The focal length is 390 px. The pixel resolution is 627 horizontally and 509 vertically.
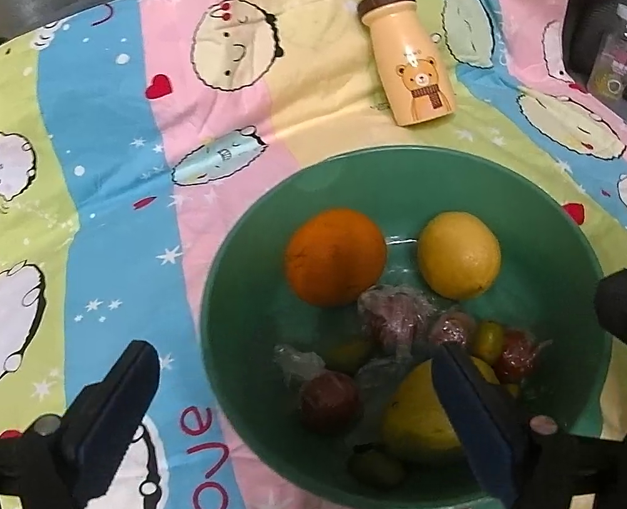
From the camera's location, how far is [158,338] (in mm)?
255

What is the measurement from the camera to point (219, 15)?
0.306 meters

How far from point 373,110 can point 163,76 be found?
22.9 cm

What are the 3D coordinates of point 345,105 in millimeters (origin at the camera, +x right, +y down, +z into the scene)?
(36, -166, 405)

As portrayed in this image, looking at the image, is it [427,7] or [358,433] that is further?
[427,7]

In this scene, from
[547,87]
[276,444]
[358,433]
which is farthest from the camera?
[547,87]

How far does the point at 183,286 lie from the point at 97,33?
282mm

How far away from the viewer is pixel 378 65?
0.352 metres

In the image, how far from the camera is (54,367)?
245 mm

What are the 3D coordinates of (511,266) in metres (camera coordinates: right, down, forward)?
(0.132, 0.009, 0.232)

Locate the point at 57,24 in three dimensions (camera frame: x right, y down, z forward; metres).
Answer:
(-0.274, -0.246, 0.289)

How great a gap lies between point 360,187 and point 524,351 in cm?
14.4

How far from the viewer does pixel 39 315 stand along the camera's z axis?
277 mm

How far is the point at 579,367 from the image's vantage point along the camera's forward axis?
0.147 m

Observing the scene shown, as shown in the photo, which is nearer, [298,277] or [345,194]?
[298,277]

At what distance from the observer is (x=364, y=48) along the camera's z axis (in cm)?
36.9

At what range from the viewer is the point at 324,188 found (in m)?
0.241

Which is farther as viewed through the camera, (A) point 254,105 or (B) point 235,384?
(A) point 254,105

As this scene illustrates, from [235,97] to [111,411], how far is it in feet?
1.103

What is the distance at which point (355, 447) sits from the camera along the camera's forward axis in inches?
7.39

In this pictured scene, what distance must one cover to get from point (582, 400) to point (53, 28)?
526mm

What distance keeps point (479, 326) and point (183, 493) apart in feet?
0.637

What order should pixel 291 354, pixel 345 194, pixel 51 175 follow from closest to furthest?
pixel 291 354 → pixel 345 194 → pixel 51 175
